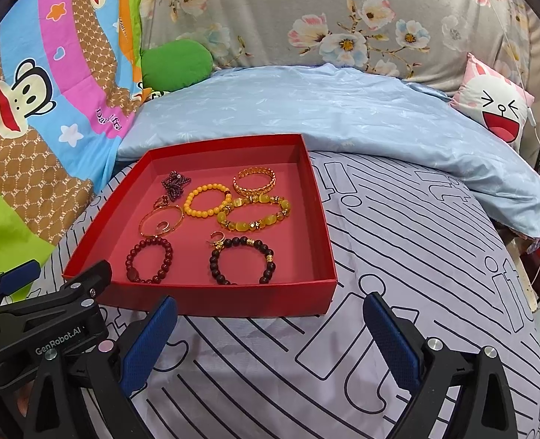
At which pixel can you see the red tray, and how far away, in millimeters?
(210, 299), 146 millimeters

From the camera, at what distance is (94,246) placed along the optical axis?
0.646ft

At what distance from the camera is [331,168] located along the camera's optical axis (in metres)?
0.321

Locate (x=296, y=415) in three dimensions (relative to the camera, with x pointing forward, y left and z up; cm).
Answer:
(11.2, -1.8, -13.0)

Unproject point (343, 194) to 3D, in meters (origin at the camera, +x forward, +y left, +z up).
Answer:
(0.277, -0.092, 0.032)

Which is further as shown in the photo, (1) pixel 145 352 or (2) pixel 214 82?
(2) pixel 214 82

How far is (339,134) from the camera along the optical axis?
342mm

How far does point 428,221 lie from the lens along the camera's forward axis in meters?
0.234

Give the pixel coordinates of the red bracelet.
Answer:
(150, 258)

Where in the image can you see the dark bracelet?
[243,260]

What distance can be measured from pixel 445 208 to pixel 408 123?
0.258m

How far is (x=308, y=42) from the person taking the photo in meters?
0.794

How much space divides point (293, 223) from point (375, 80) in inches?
33.93

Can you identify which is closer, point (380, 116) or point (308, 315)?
point (308, 315)

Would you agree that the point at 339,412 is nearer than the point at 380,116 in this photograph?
Yes

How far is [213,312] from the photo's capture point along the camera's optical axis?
162 mm

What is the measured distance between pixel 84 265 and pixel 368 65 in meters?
1.196

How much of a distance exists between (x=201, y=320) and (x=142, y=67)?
99.9 centimetres

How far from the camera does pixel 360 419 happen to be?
4.03 inches

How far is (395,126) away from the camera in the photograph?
387 mm
